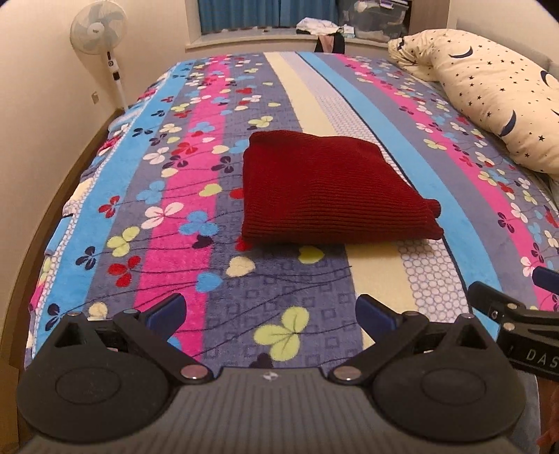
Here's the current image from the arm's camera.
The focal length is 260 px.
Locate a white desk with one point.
Not found
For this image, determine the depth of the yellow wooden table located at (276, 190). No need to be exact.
Not in view
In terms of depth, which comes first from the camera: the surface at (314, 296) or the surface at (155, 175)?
The surface at (314, 296)
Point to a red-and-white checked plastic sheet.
Not in the image
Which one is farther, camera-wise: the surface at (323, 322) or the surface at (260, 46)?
The surface at (260, 46)
